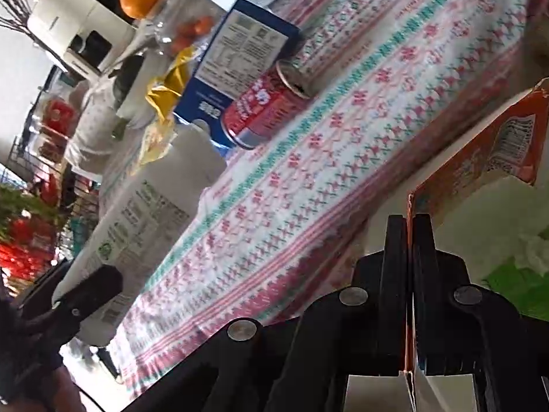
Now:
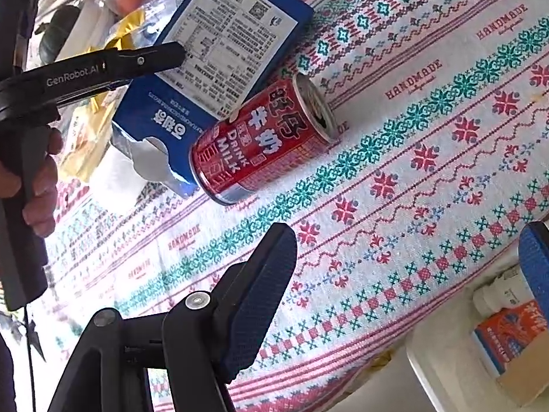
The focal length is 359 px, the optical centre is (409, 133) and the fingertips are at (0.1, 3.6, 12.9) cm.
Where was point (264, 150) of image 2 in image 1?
[260, 102]
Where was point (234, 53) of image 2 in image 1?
[247, 61]
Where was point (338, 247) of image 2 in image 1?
[309, 164]
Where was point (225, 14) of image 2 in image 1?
[241, 38]
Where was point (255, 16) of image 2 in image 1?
[260, 37]
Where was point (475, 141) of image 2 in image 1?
[387, 80]
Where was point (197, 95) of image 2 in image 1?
[227, 90]
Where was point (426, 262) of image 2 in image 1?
[356, 159]
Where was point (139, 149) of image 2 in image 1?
[191, 129]
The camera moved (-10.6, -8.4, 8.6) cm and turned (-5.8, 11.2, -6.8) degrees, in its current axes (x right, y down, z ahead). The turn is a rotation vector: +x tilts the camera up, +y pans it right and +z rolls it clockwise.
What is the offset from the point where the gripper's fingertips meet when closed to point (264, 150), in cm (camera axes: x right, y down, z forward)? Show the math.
Same point in image 1: (260, 102)
Lens distortion: small
Without the rotation = (260, 102) rotated by (5.8, -11.2, 6.8) degrees = (174, 35)
Parallax in y = 35 - 150 = -115 px
Pixels from centre = 35 - 133 = -98 px
Depth = (focal length · move down - pixels from centre · move ahead) / parallax = (359 · (-8.4) - (-98) · 8.6) / (-115) = (-3015.6 - (-842.8)) / (-115) = -2172.8 / (-115) = 18.9 cm
Right of the camera ≈ -8.1 cm
Down from the camera ≈ 1.0 cm
Offset = (right, down, depth) - fingertips = (-8.1, 1.0, 18.9) - (0.1, 3.6, 12.9) = (-8.2, -2.6, 6.0) cm
Would the fingertips close on that exact spot? no
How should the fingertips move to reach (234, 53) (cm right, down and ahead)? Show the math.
Same point in image 1: (247, 61)
Lens distortion: large, but it mostly cancels out here
Without the rotation = (247, 61) rotated by (5.8, -11.2, 6.8) degrees = (160, -15)
Parallax in x = 160 - 234 = -74 px
Pixels from centre = 160 - 409 = -249 px
Depth = (focal length · move right - pixels from centre · move ahead) / parallax = (359 · (-10.6) - (-249) · 8.6) / (-74) = (-3805.4 - (-2141.4)) / (-74) = -1664 / (-74) = 22.5 cm
Right of the camera ≈ -12.1 cm
Down from the camera ≈ -5.6 cm
Offset = (right, down, depth) - fingertips = (-12.1, -5.6, 22.5) - (0.1, 3.6, 12.9) = (-12.2, -9.2, 9.6) cm
Would the fingertips close on that exact spot? no
